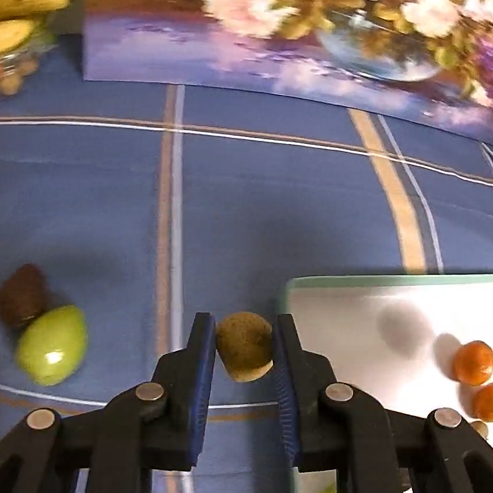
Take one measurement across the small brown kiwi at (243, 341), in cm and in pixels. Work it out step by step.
True size ≈ 2.7 cm
Endpoints: (243, 311), (245, 382)
Apparent size = √((245 − 243)² + (382 − 311)²) = 71 px
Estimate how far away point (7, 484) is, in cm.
4.9
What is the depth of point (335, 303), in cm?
25.0
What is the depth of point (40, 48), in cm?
28.7
